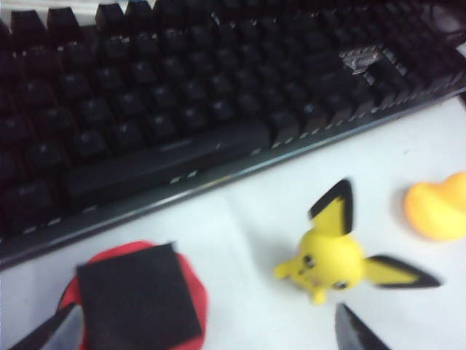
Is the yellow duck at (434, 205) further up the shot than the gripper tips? yes
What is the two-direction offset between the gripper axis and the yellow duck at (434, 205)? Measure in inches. right 5.2 in and down 1.6 in
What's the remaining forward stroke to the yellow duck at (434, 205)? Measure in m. 0.114 m
